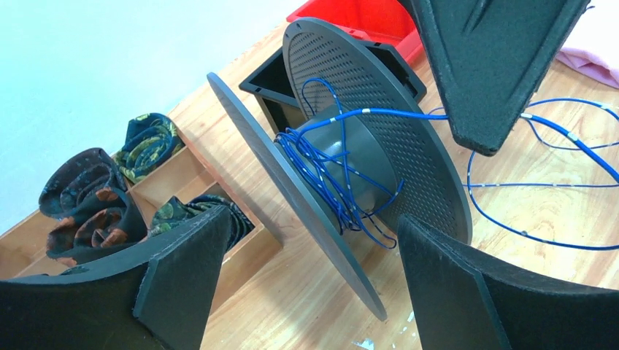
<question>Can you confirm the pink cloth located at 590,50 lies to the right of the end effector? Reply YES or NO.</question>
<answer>YES</answer>
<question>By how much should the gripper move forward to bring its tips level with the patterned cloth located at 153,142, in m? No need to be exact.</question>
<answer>0.23 meters</answer>
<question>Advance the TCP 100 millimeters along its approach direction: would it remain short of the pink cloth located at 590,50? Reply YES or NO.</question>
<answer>YES</answer>
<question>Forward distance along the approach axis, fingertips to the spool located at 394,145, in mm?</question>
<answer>48 millimeters</answer>
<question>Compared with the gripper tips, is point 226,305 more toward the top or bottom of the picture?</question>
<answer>Bottom</answer>
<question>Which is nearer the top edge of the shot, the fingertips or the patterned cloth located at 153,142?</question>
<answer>The patterned cloth located at 153,142</answer>
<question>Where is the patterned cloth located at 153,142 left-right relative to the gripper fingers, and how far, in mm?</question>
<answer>Left by 224 millimeters</answer>
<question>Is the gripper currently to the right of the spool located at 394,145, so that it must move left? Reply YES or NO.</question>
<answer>NO</answer>
